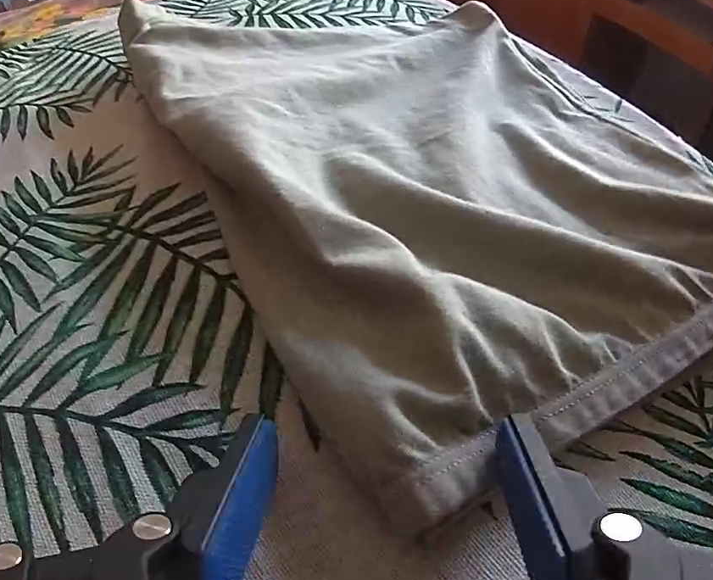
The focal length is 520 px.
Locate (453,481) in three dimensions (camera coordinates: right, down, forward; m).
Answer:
(0.021, 0.042, 0.108)

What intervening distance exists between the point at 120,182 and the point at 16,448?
0.110m

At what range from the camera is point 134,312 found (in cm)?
15.0

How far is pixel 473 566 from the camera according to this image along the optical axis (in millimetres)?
110

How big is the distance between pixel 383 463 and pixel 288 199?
79 mm

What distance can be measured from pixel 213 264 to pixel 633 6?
4.039 feet

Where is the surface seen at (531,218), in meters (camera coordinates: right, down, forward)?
(0.060, -0.025, 0.172)

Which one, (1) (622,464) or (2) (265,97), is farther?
(2) (265,97)

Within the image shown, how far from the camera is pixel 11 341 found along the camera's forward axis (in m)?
0.139

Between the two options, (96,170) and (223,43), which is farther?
(223,43)

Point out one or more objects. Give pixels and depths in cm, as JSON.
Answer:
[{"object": "pants", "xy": [425, 231], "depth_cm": 16.0}, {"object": "bed", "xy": [1, 341], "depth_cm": 13.8}]

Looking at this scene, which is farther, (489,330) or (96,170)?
(96,170)

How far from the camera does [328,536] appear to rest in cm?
11.3

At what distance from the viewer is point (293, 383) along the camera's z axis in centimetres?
13.5

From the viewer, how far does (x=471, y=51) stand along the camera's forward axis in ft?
0.841

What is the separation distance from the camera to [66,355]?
137mm

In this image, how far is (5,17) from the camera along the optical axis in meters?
0.946

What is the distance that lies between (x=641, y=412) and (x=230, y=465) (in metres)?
0.120
